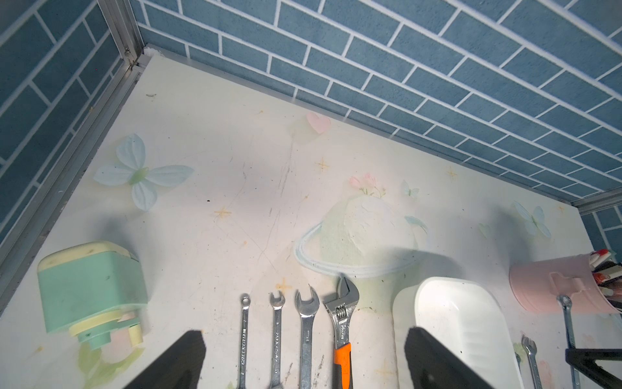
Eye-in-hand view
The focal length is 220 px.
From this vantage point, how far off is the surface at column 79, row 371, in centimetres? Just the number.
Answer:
22.5
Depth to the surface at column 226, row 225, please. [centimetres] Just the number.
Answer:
32.1
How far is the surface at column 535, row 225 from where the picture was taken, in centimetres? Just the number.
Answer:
53.9
